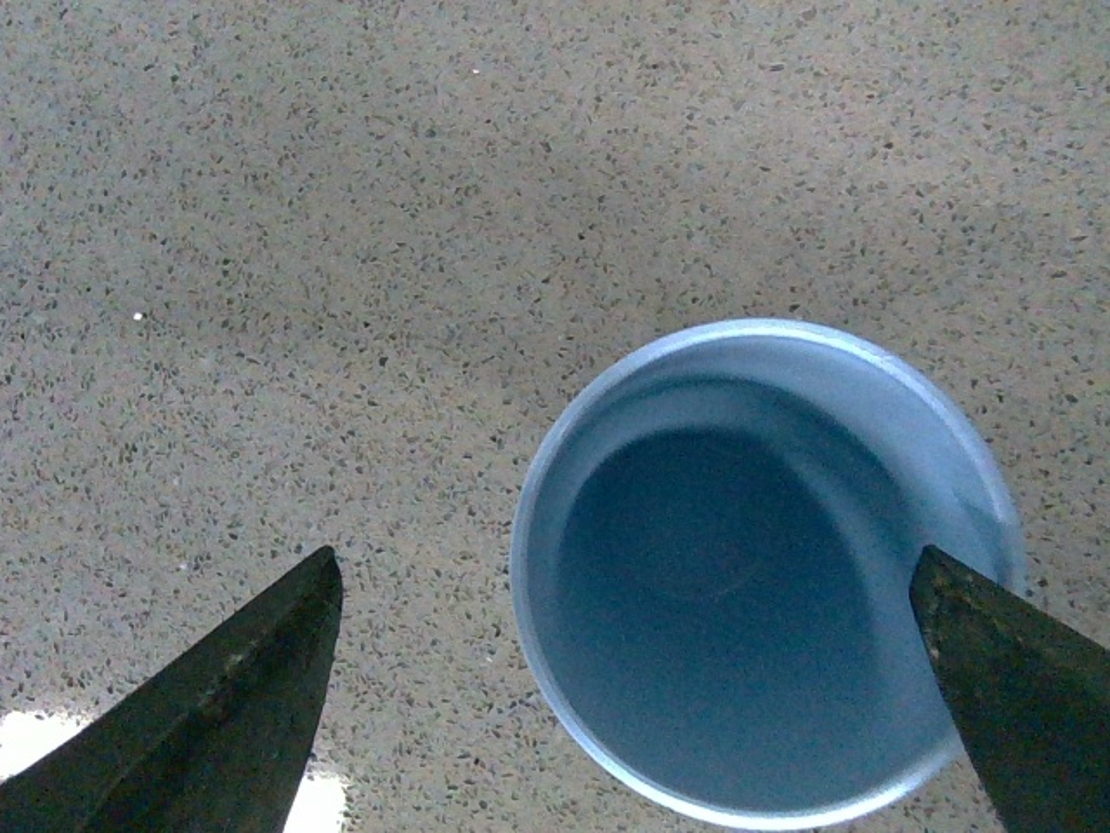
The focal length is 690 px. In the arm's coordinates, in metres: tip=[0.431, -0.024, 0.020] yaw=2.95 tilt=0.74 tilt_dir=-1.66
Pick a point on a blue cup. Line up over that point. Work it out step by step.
Blue cup: at (734, 502)
Where the gripper would land: (610, 576)
Error right in the picture ≈ 0.037 m
Error up in the picture ≈ 0.023 m
Picture right, in the arm's axes = (cos(yaw), sin(yaw)) = (cos(2.95), sin(2.95)) = (-0.982, 0.190)
Picture up, in the arm's axes = (-sin(yaw), cos(yaw)) = (-0.190, -0.982)
Move = error right × picture right + error up × picture up = 0.037 × (-0.982, 0.190) + 0.023 × (-0.190, -0.982) = (-0.041, -0.016) m
Target = tip + move = (0.431, -0.024) + (-0.041, -0.016) = (0.390, -0.040) m
Distance to move = √((-0.041)² + (-0.016)²) = 0.044 m
Lined up already (within 0.02 m)? 0.044 ≥ 0.02, so no
